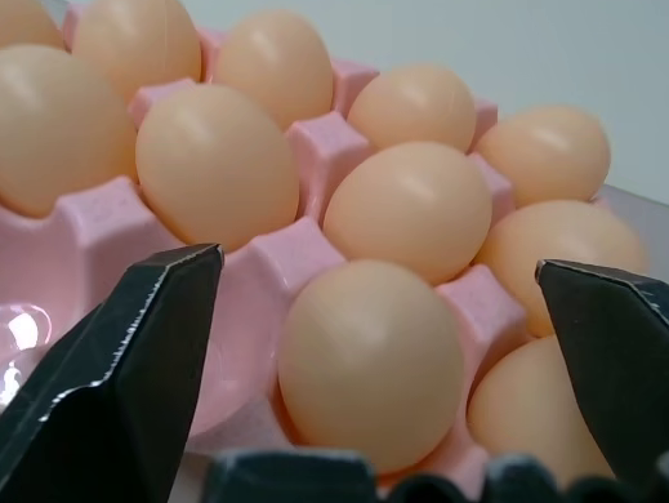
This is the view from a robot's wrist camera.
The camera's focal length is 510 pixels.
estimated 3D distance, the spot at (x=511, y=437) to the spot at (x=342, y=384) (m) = 0.036
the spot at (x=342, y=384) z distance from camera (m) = 0.094
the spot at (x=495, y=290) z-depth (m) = 0.122
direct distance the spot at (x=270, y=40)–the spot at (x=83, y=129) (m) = 0.063
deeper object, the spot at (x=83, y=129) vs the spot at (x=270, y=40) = spot at (x=270, y=40)
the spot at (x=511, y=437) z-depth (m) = 0.101
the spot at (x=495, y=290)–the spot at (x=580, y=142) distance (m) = 0.068
